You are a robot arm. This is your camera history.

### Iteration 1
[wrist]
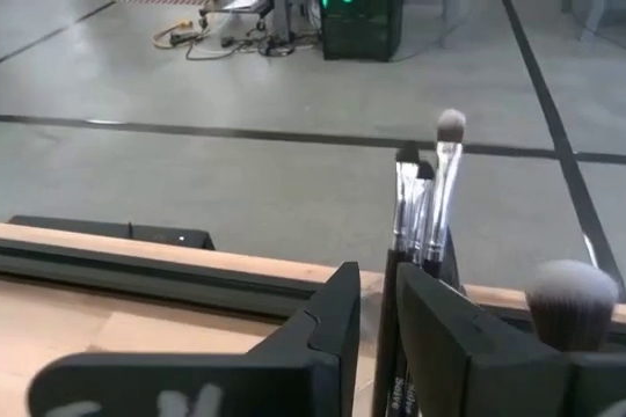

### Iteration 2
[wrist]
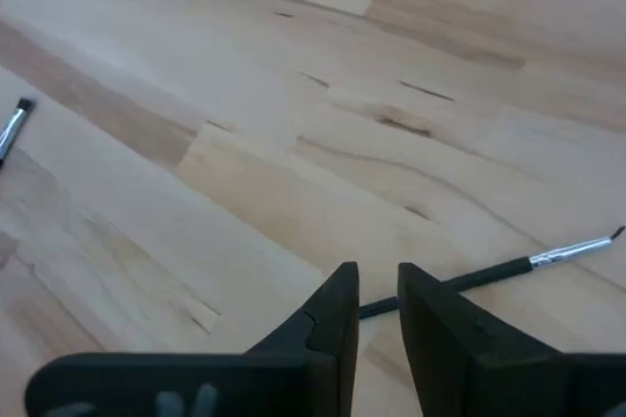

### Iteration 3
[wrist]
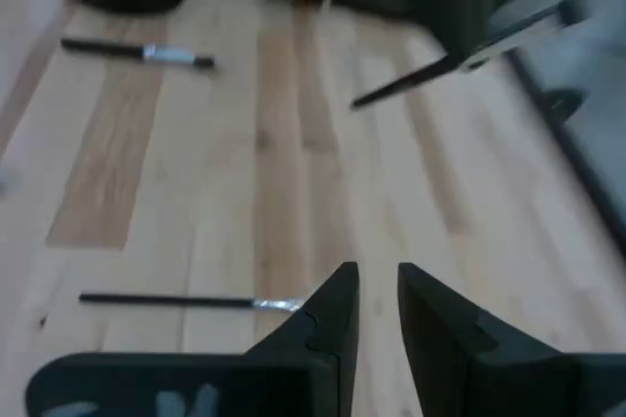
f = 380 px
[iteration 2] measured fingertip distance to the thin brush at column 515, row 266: 0.07 m
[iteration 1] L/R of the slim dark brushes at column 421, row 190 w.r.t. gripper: right
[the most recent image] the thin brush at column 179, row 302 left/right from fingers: left: 0.12 m
